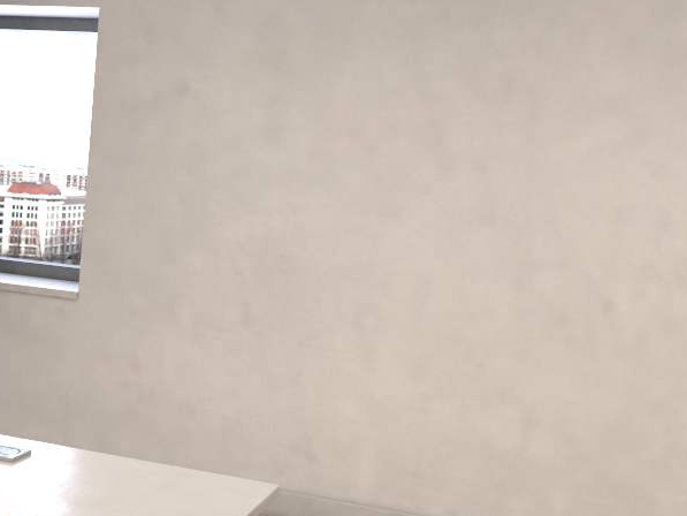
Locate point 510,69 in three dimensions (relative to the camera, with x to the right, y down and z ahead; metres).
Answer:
(0.72, -0.82, 4.48)

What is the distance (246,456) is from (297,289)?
832 mm

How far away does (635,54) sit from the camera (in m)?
4.36

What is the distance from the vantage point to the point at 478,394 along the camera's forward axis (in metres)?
4.59

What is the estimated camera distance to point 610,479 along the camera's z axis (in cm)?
449

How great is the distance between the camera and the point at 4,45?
552cm

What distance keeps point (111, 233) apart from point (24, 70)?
1.23 meters

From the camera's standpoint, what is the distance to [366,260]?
4.67 m

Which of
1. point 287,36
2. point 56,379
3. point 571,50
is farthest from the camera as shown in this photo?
point 56,379

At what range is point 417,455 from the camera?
15.3 ft

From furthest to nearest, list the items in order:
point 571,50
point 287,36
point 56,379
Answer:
point 56,379
point 287,36
point 571,50

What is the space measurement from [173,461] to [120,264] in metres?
0.99

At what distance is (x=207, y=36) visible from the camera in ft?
15.7

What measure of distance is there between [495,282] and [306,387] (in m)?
0.99

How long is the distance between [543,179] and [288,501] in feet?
6.13

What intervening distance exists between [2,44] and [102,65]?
959 millimetres

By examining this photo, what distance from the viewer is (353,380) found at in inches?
186

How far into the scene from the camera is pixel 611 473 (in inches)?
177

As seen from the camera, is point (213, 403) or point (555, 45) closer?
point (555, 45)

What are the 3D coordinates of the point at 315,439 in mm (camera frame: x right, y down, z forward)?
(-131, 834, 4778)

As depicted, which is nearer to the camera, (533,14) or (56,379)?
(533,14)

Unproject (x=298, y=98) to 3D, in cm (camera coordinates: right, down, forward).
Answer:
(-21, -74, 470)

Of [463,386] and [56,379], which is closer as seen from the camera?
[463,386]
